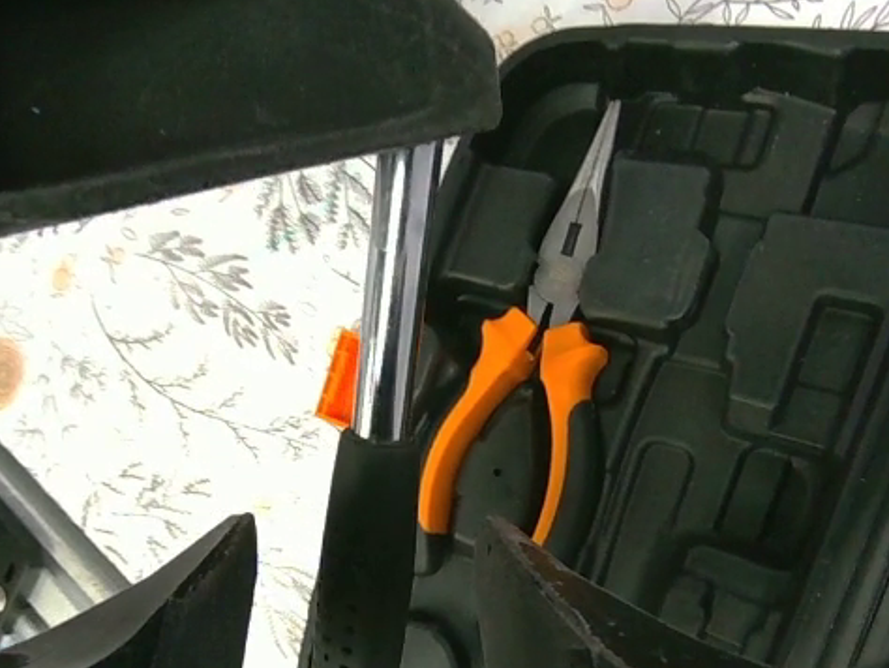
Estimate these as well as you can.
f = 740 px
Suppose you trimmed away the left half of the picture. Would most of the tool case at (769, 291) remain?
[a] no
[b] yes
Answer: b
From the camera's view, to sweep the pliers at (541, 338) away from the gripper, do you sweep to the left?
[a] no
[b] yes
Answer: a
